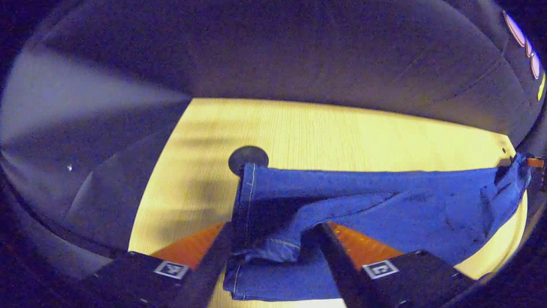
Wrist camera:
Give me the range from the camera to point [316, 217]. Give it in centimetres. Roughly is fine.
20cm
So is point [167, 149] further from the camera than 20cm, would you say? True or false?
true
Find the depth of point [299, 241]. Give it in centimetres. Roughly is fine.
18cm
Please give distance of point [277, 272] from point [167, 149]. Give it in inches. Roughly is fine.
10in
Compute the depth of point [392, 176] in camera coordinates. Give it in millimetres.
232mm
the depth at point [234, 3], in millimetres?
118mm
